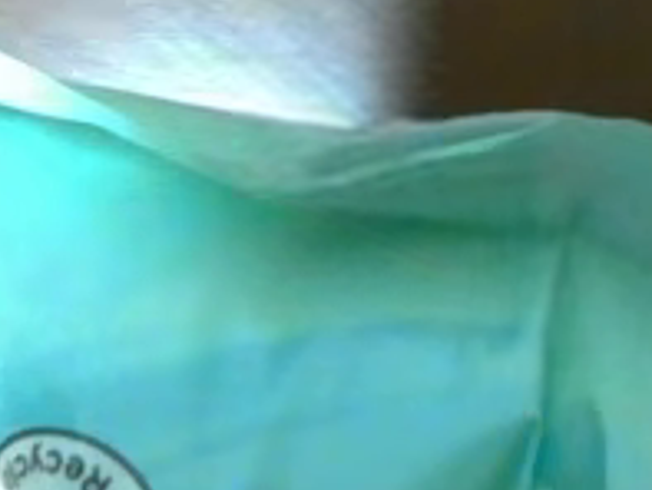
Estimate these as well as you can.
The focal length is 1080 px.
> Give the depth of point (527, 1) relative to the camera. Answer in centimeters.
10.7 centimeters, roughly.
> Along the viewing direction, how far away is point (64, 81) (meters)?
Maybe 0.123 meters.
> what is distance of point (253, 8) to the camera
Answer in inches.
It's 4.5 inches away.
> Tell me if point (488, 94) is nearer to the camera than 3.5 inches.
No.
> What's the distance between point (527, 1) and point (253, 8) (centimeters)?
Around 2.9 centimeters.
